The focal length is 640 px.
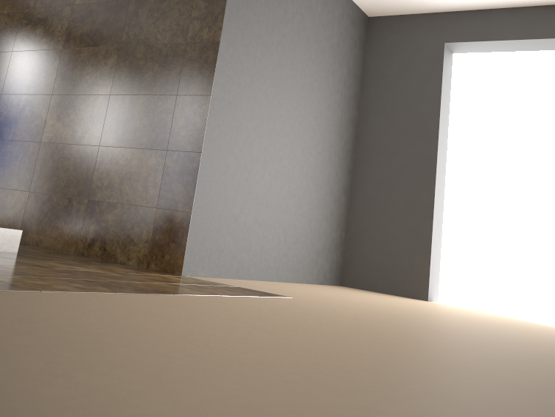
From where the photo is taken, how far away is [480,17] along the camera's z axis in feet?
18.0

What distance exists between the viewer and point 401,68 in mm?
5776

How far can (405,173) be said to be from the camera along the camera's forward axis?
5.67 m

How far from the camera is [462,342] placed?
8.26ft

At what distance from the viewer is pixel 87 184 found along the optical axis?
4266mm

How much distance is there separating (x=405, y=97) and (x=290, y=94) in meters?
1.44

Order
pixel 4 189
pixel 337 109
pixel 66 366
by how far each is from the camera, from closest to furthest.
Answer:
pixel 66 366, pixel 4 189, pixel 337 109

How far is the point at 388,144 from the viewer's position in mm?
5762

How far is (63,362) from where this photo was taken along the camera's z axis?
111cm

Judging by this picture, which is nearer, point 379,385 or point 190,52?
point 379,385

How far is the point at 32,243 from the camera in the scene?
4438 mm

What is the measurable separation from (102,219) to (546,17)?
12.8 ft

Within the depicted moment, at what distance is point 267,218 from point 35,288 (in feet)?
8.71

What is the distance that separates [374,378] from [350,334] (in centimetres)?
74

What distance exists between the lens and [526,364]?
85.3 inches

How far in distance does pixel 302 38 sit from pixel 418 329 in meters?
2.75

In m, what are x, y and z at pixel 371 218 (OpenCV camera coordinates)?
(0.82, 0.08, 5.77)

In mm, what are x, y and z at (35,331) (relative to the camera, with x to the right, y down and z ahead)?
(-489, 241, 1347)

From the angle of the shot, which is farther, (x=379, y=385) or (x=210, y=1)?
(x=210, y=1)

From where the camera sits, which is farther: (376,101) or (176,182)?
(376,101)

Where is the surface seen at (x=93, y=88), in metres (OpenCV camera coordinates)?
(-1.29, -0.83, 4.37)

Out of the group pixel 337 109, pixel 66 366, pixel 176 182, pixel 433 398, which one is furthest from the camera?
pixel 337 109

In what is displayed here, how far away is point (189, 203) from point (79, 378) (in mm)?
2845
